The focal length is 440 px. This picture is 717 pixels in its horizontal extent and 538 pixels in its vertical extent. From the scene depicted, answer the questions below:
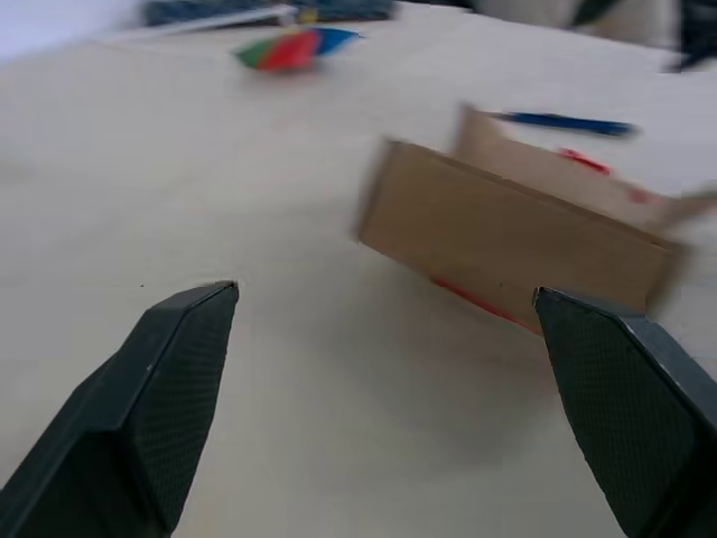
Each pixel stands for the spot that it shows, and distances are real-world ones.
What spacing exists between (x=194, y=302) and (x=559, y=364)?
0.074m

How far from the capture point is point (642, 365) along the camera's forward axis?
66 millimetres

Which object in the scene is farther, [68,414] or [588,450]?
[588,450]

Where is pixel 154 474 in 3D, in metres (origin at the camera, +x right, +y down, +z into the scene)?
(-0.029, 0.029, 0.061)

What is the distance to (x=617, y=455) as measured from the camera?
0.234 ft

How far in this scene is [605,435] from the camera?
7.5cm

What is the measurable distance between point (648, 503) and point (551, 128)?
45.0 cm

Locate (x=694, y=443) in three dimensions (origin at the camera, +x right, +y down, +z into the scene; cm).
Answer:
(4.4, 2.3, 5.7)

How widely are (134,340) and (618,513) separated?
0.082m

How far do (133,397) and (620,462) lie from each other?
7.5cm

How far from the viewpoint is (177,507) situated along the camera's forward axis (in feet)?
0.225

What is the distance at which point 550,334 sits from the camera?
0.098m

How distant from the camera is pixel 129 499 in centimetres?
6.1

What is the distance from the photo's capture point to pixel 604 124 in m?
0.445

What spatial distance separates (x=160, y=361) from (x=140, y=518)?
0.023 metres

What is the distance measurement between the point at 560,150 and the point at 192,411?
425mm

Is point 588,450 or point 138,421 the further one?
point 588,450

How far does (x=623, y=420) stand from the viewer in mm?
70

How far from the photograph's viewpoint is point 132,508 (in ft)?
0.202

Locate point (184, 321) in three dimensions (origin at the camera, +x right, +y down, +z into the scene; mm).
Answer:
(-28, 8, 72)
